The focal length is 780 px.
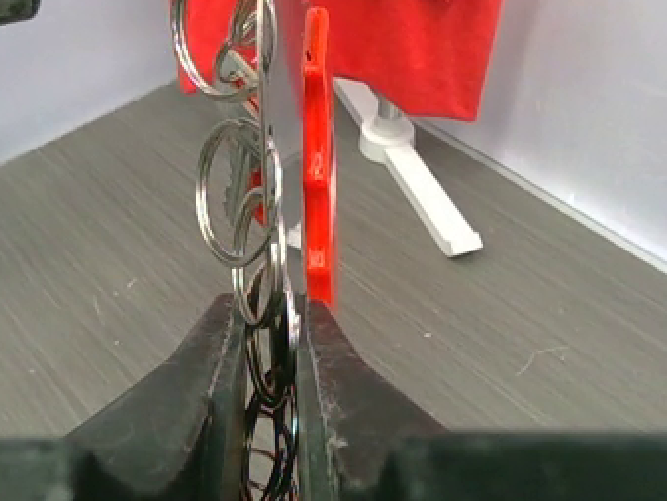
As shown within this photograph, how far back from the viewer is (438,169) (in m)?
0.821

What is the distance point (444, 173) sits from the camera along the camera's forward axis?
2.680ft

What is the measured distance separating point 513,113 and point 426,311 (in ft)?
0.796

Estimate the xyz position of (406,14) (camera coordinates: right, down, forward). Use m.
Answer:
(0.061, -0.199, 0.655)

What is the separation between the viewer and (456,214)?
2.452 feet

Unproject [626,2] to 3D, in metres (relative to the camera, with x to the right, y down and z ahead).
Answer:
(0.241, -0.205, 0.648)

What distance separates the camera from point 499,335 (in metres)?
0.673

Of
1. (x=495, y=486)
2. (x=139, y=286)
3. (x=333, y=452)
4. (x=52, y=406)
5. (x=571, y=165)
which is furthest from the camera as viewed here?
(x=571, y=165)

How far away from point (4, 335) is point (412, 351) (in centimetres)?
35.4

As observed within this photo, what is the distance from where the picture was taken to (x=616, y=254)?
0.740 meters

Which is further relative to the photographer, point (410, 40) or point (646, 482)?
point (410, 40)

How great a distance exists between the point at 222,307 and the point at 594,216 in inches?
27.34

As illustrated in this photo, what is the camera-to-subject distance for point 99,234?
753 millimetres

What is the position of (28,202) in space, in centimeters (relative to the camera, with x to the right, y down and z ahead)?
(-31.5, -4.9, 78.2)

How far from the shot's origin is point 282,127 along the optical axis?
0.115 m

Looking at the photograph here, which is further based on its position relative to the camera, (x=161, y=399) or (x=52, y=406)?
(x=52, y=406)

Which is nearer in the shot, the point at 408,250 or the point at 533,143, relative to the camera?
the point at 408,250

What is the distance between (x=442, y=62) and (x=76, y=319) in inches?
15.48

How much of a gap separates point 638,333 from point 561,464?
27.21 inches

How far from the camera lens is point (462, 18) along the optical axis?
0.647 m

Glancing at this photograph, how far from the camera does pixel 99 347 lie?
659 millimetres

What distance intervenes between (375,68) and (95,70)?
0.381m

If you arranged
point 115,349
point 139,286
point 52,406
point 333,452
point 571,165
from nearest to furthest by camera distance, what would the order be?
point 333,452
point 52,406
point 115,349
point 139,286
point 571,165
